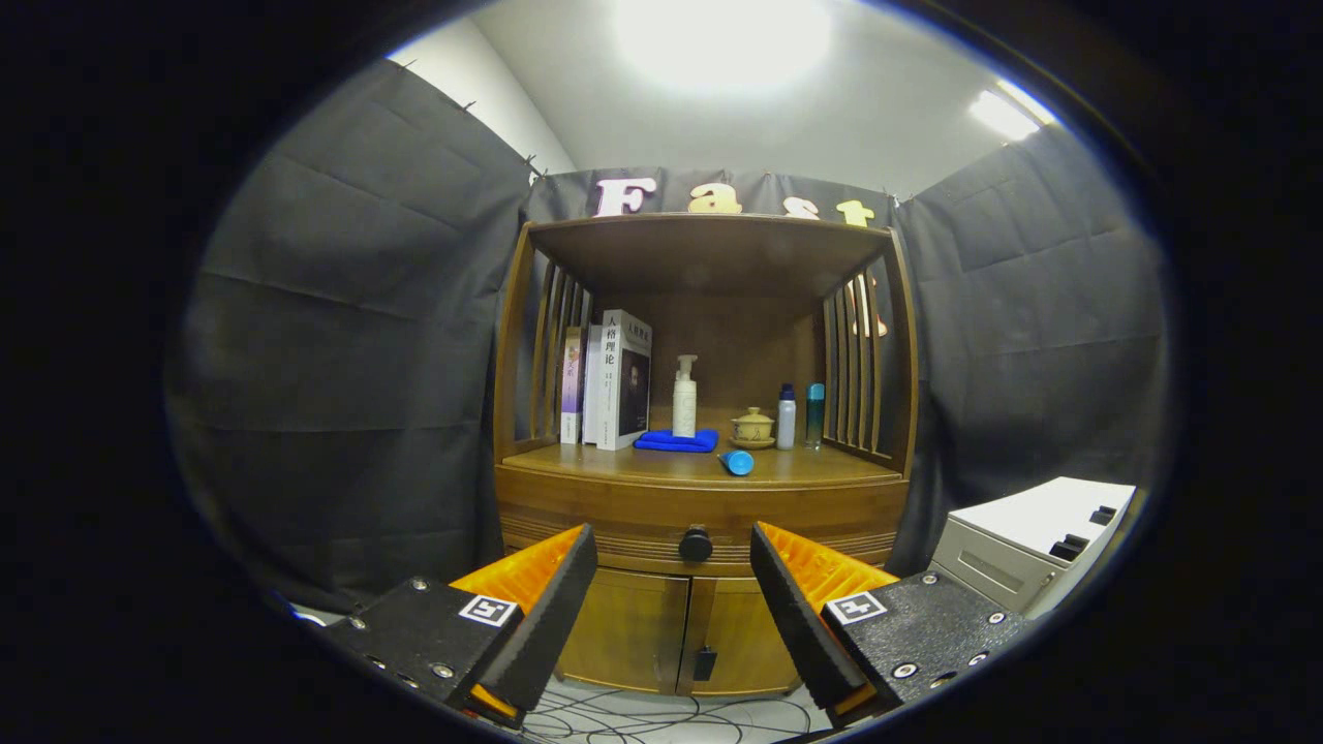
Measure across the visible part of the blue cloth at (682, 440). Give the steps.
Real size ≈ 14.1 cm
Endpoints: (636, 440), (716, 440)
Apparent size = 716 − 636 = 80 px
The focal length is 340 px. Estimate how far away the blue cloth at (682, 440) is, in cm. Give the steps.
Distance from the camera = focal length × real size ÷ apparent size = 340 × 14.1 ÷ 80 = 59.9 cm
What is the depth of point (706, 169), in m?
1.258
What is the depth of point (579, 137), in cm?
182.5
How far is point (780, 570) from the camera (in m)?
0.097
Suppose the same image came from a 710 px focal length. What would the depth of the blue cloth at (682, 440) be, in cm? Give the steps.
Distance from the camera = focal length × real size ÷ apparent size = 710 × 14.1 ÷ 80 = 125.1 cm
